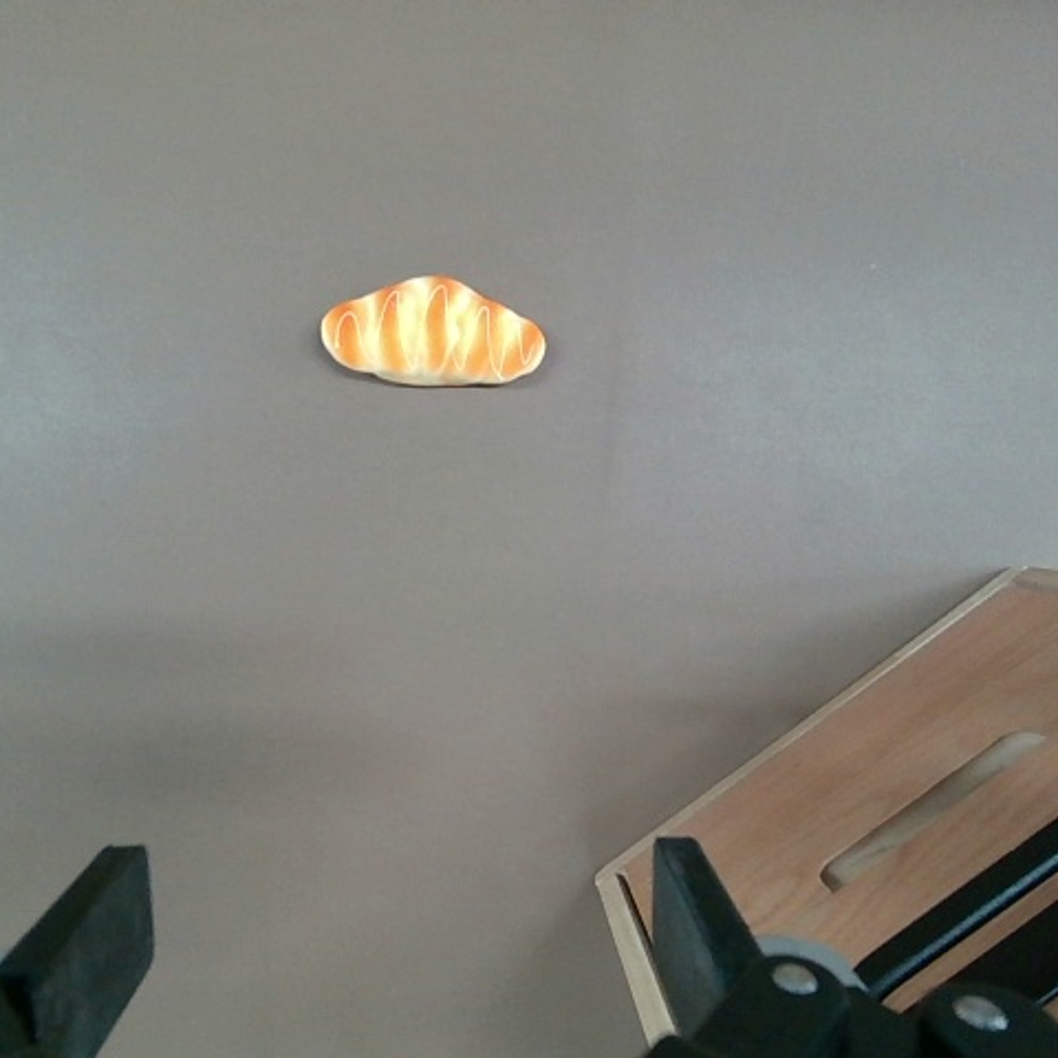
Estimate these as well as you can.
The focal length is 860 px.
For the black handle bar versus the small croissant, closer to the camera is the black handle bar.
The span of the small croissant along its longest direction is 5 inches.
